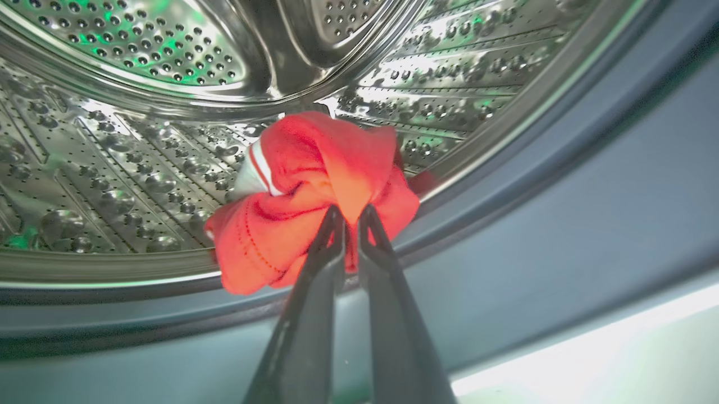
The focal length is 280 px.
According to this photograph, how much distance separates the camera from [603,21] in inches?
4.80

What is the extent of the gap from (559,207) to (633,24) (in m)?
0.08

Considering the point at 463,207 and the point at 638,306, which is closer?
the point at 638,306

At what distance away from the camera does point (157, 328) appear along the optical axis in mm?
136

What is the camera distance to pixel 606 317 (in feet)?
0.35

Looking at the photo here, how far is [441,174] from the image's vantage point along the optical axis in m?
0.18

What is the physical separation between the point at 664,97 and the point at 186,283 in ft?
0.79

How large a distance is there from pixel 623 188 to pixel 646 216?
1.4 cm

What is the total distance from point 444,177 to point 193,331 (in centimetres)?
16.8

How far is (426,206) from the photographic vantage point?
6.99 inches

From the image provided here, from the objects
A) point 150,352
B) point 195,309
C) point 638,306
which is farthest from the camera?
point 195,309

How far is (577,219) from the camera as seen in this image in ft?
0.40

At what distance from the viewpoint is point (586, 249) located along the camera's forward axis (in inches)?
4.56

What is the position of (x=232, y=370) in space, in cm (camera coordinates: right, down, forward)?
(-6.1, 8.7, 13.5)

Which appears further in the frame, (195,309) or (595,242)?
(195,309)

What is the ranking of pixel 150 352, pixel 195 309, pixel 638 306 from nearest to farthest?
1. pixel 638 306
2. pixel 150 352
3. pixel 195 309

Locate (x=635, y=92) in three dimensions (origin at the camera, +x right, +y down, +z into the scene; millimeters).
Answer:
(115, -42, 109)

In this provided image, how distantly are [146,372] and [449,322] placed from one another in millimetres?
143

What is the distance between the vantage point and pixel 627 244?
0.345 ft

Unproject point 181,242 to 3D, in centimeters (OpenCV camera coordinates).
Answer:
(-11.7, 3.2, 18.3)

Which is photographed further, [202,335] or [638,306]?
[202,335]

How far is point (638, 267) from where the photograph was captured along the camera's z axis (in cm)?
10.1

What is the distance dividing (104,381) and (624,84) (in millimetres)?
253
